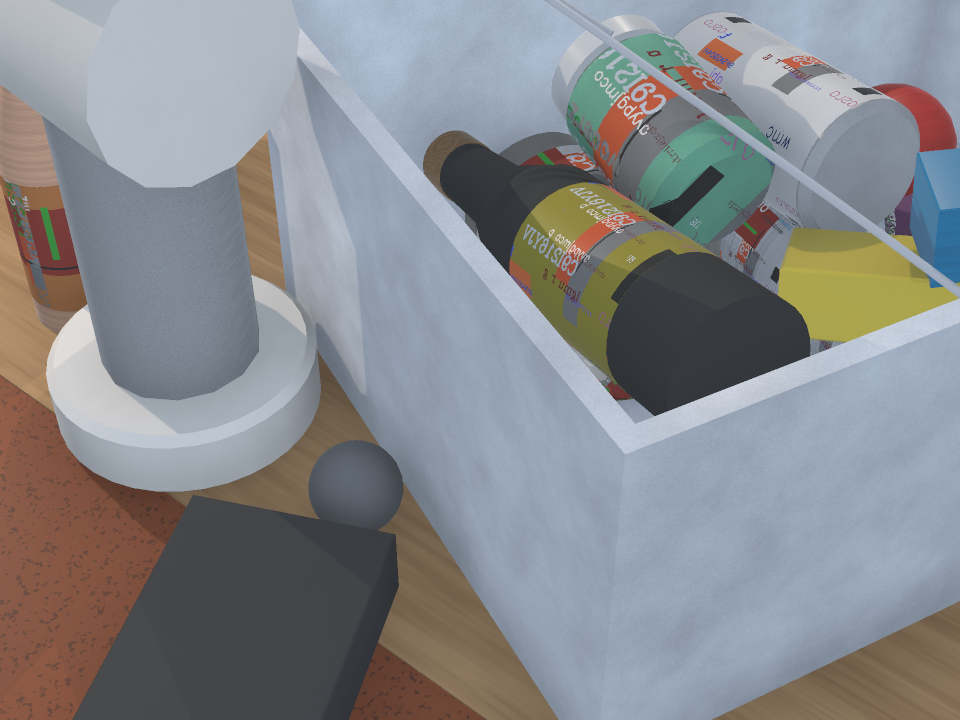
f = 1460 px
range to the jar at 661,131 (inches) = 23.0
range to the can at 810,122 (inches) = 24.1
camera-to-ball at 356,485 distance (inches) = 23.4
